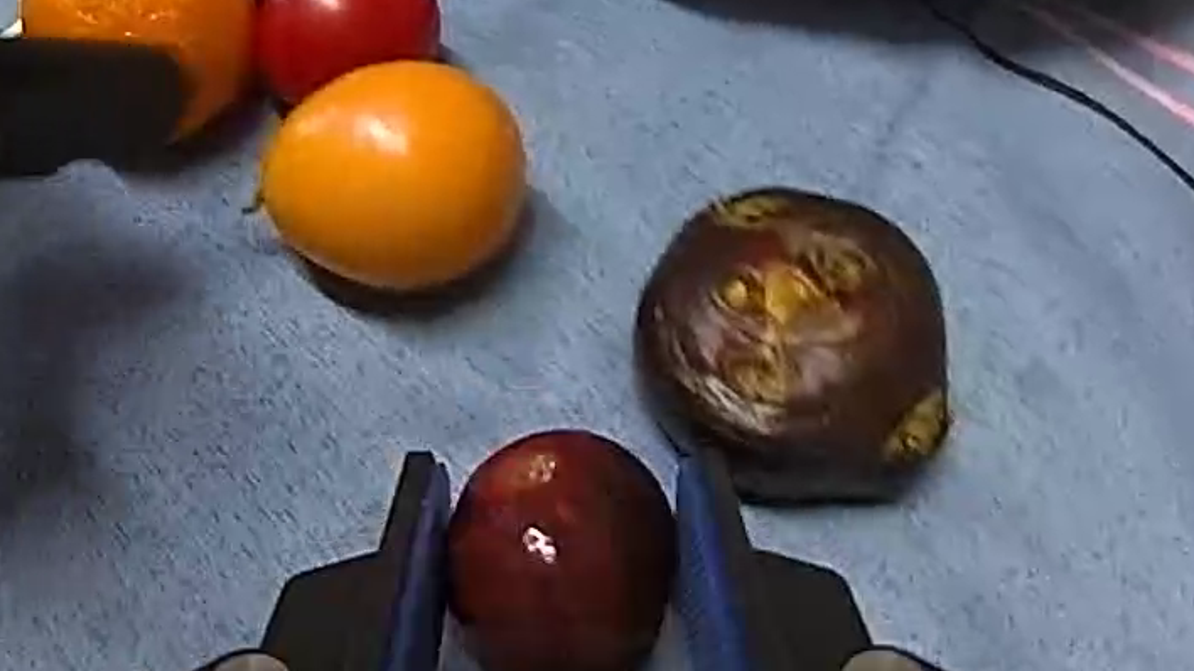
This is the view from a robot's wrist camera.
The breadth of the brown mangosteen at pixel (793,341) is about 4 cm.
In the depth comparison of the brown mangosteen at pixel (793,341) and the small dark red plum at pixel (560,569), the closer one is the small dark red plum.
In camera coordinates, the smooth orange fruit at pixel (397,172) has a depth of 14 cm.
